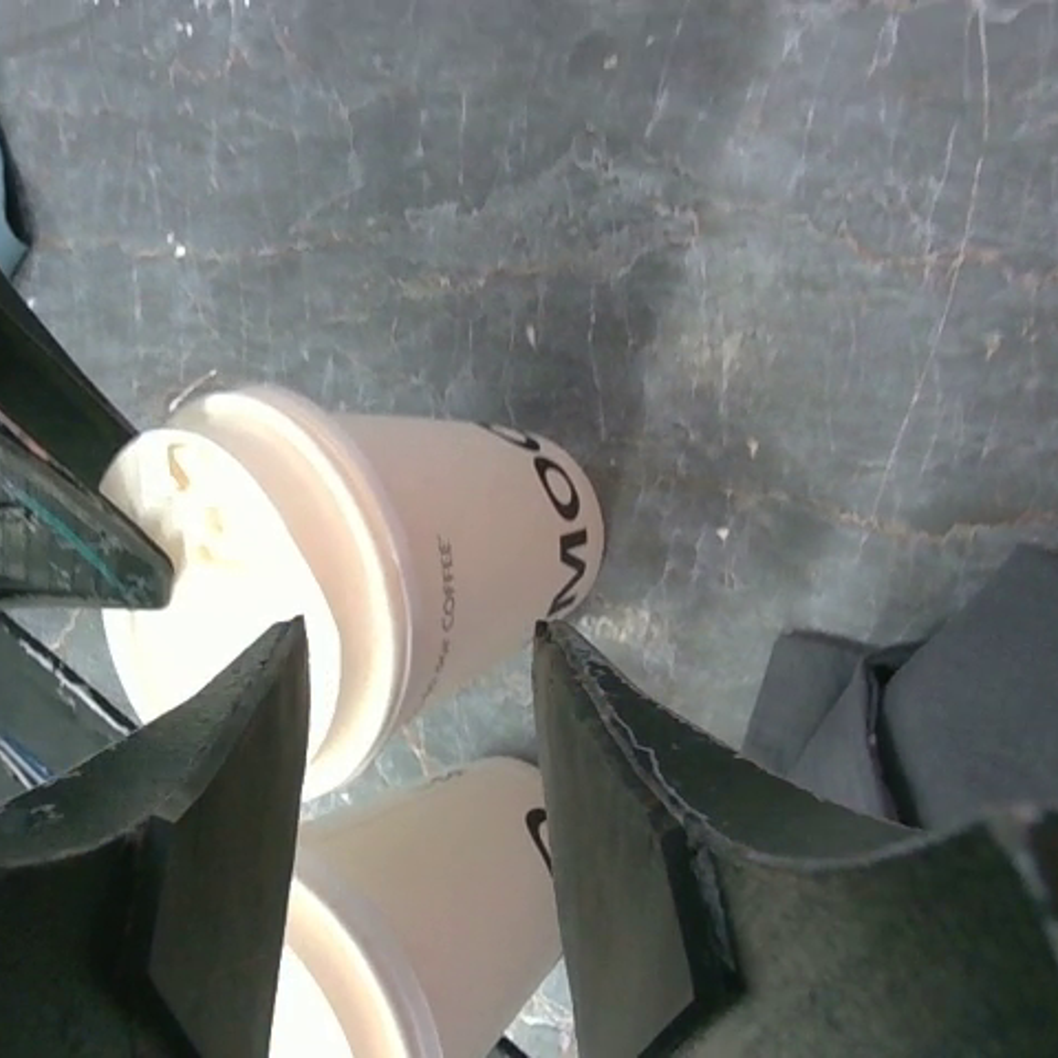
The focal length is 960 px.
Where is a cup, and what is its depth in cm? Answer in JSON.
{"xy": [397, 527], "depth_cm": 18.3}
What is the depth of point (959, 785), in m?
0.190
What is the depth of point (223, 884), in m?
0.081
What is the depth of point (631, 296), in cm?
25.9
